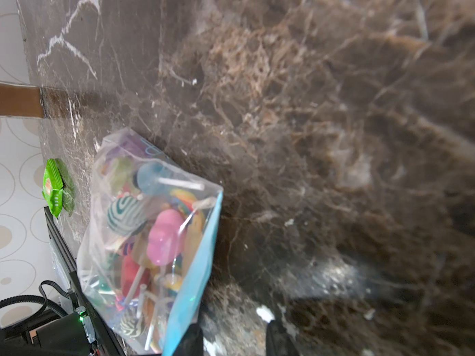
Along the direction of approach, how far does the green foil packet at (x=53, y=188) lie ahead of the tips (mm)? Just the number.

246

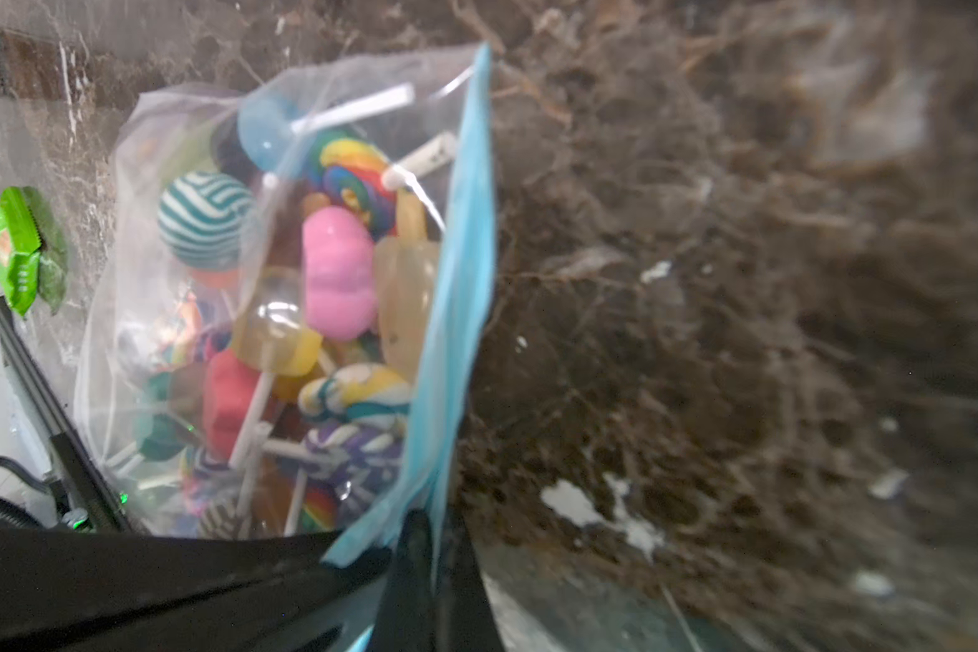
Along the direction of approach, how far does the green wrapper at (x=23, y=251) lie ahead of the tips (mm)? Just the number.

196

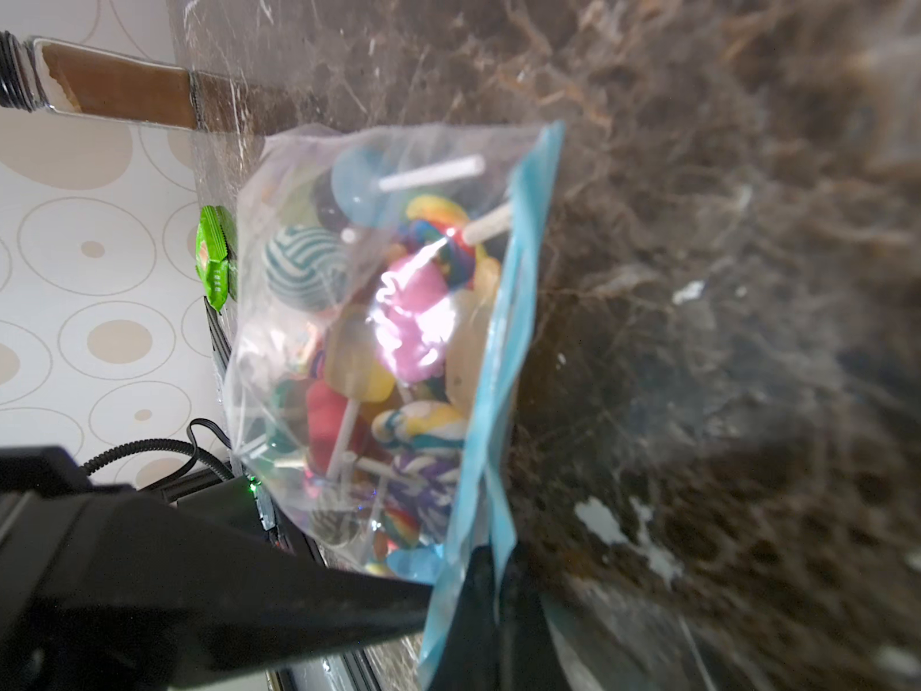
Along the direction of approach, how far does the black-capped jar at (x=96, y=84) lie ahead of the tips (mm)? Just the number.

249

